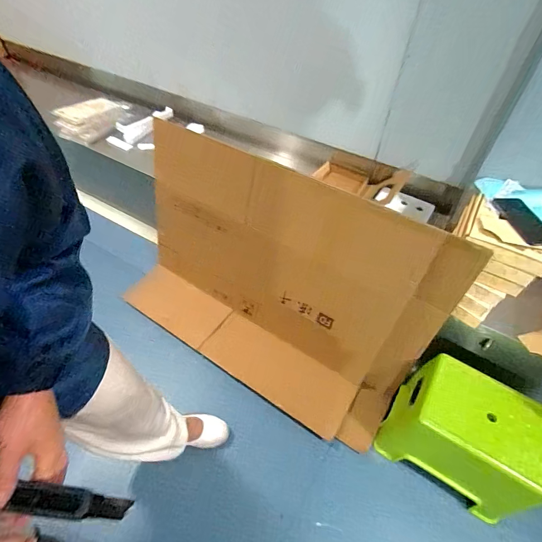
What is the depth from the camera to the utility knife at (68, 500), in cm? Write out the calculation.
Opposite edges: (11, 495), (129, 509)
Physical span parallel to the image plane: about 11.6 cm
Span in the image = sqrt((129 - 11)^2 + (509 - 495)^2) = 119 px
Focal length: about 330 px
Distance from the camera = focal length * physical span / span in the image = 330 * 11.6 / 119 = 32.2 cm
